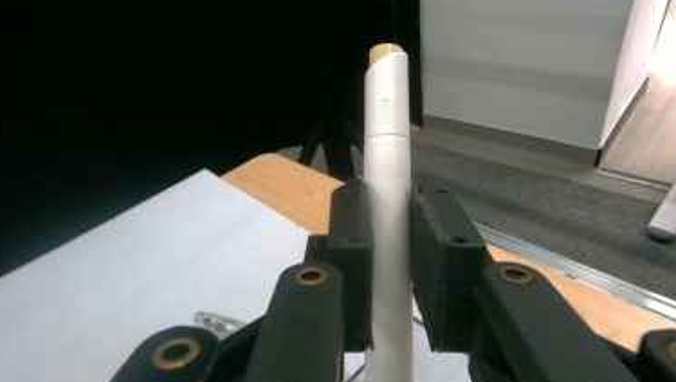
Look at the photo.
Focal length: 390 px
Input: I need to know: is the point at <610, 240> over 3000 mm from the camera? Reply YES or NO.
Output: NO
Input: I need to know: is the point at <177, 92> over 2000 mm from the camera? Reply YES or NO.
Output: NO
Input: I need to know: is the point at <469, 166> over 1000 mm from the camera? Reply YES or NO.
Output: YES
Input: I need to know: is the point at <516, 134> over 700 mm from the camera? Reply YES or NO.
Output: YES
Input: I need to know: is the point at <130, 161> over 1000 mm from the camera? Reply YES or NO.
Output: NO
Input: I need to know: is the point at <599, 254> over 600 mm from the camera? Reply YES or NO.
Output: YES
